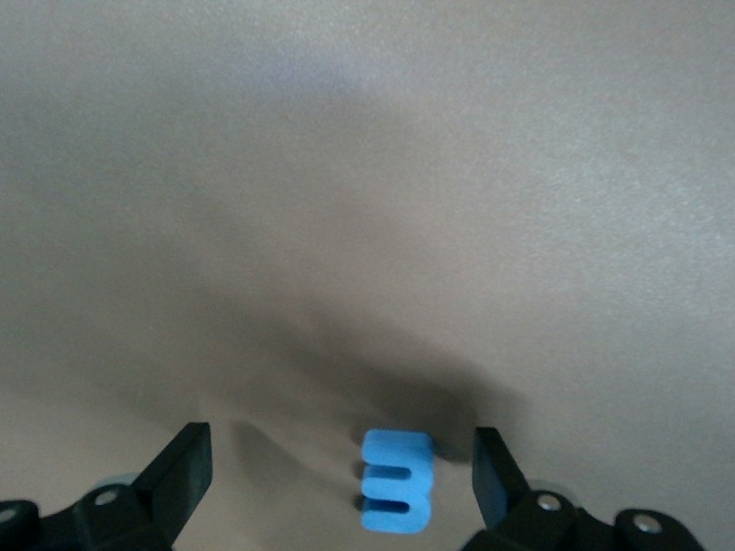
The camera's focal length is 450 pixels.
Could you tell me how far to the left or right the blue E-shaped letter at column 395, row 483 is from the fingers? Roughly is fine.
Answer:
2 cm right.
